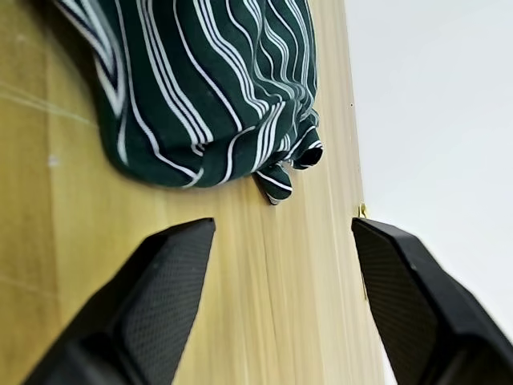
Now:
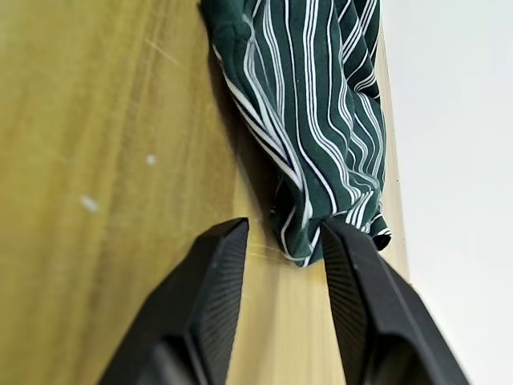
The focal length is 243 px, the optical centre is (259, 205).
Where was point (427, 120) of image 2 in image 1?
[358, 34]
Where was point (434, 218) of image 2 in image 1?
[363, 136]
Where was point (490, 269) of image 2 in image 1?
[408, 176]
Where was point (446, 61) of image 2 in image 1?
out of view
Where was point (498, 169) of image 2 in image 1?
[420, 81]
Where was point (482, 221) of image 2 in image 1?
[404, 134]
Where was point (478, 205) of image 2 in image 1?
[400, 119]
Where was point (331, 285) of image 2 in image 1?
on the gripper
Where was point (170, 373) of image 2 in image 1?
on the gripper
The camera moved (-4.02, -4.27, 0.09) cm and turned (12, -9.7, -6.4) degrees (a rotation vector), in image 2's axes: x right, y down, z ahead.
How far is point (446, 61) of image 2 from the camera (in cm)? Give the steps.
Match in image 1: out of view, so can't triangulate
Estimated depth ≈ 61.3 cm
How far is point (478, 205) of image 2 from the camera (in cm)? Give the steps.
Match in image 1: (400, 119)
Lens distortion: small
Corrected for the turn = (400, 119) rotated by (-12, 9.7, 6.4) degrees = (460, 186)
Shift in y = 186 - 205 = -19 px
Pixels from centre = 186 - 205 = -19 px
Depth = (focal length × move down - pixels from centre × move ahead) / shift = (243 × (-4.27) - (-19) × 0.09) / (-19) = (-1037.61 - (-1.71)) / (-19) = -1035.9 / (-19) = 54.5 cm
